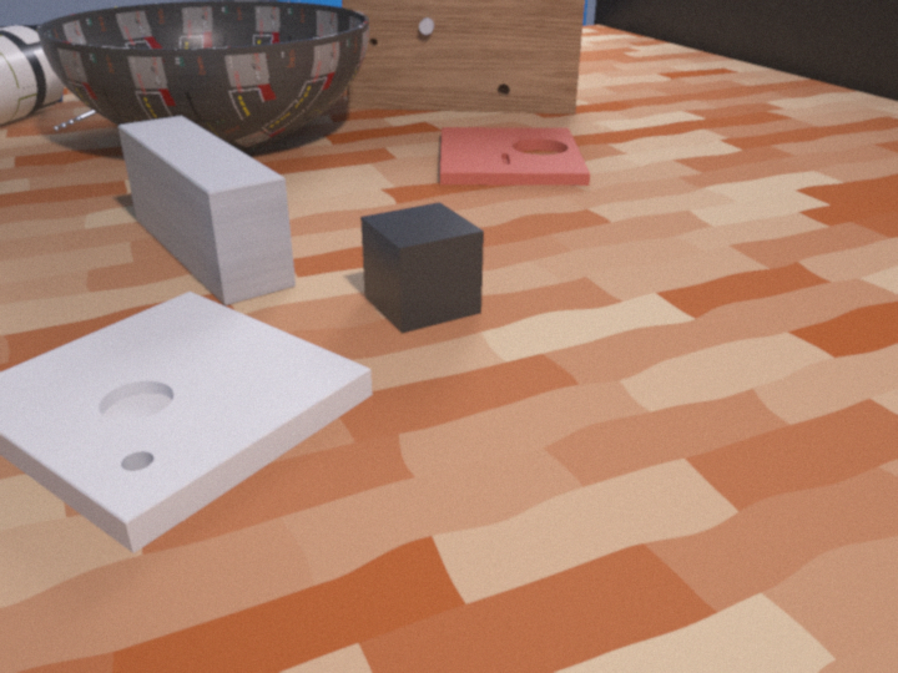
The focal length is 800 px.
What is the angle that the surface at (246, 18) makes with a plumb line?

11 degrees

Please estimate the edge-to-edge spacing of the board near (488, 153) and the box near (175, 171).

0.142 m

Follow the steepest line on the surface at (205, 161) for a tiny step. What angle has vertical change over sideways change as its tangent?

0 degrees

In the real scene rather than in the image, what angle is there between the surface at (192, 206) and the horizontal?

90 degrees

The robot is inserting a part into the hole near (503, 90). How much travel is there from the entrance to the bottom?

0.012 m

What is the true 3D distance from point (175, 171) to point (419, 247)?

0.126 m

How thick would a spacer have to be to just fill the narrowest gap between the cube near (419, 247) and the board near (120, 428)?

0.043 m

